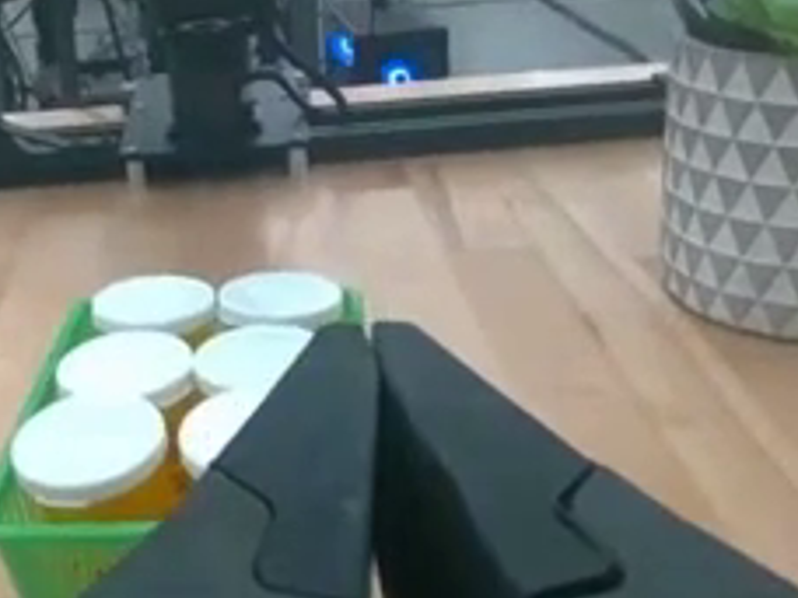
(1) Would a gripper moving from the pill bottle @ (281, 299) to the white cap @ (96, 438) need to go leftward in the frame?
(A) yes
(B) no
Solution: A
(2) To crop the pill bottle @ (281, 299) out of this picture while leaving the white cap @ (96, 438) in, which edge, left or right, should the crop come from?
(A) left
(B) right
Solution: B
